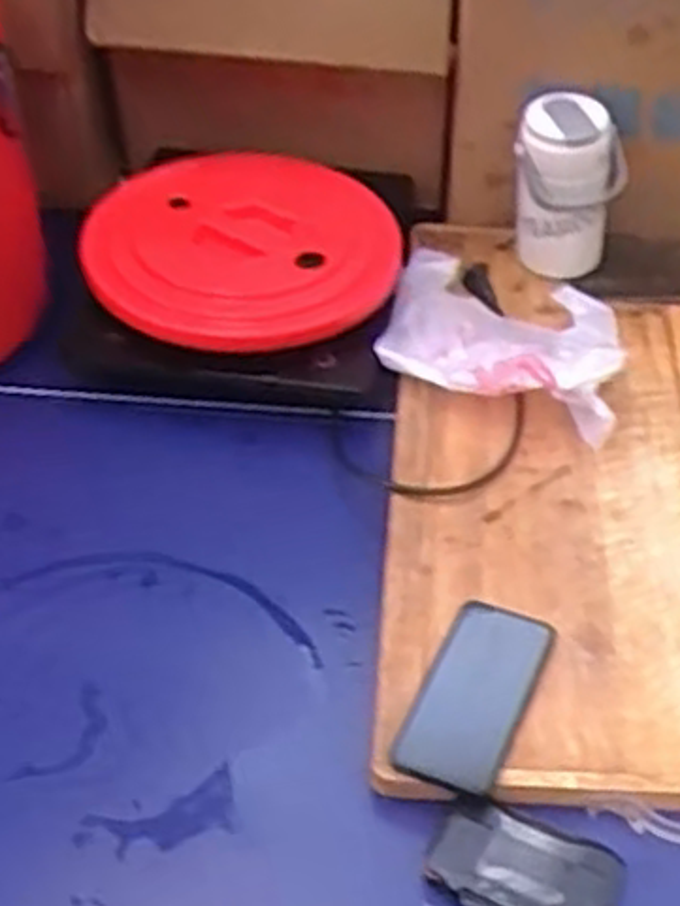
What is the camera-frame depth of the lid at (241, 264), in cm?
119.3
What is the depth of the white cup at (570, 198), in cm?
122.9
